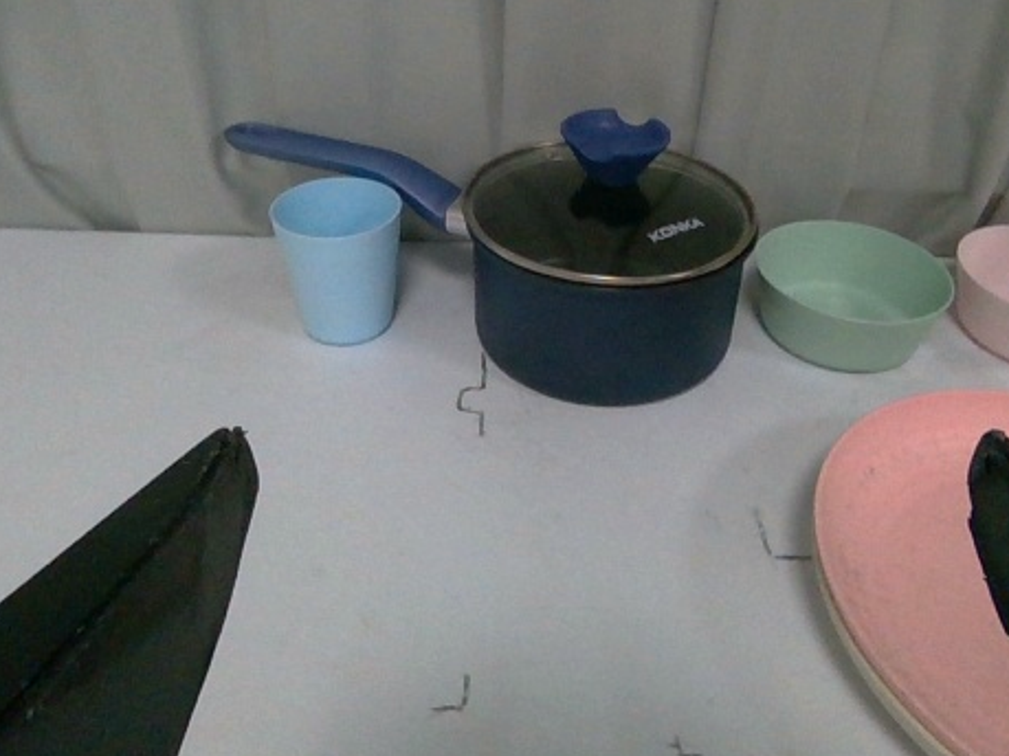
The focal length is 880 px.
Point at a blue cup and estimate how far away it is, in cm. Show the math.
Pixel: (330, 218)
Endpoints: (336, 179), (336, 343)
Apparent span = 343 − 179 = 164 px
Real span ≈ 10.4 cm
Depth = focal length × real span / apparent span = 880 × 10.4 / 164 = 55.8 cm
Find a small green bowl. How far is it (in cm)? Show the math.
Pixel: (849, 295)
Endpoints: (757, 295), (952, 295)
Apparent span = 952 − 757 = 195 px
Real span ≈ 12.0 cm
Depth = focal length × real span / apparent span = 880 × 12.0 / 195 = 54.2 cm
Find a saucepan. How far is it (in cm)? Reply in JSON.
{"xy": [642, 304], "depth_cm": 45.5}
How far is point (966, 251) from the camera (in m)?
0.586
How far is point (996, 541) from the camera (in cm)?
9.5
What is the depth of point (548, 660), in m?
0.363
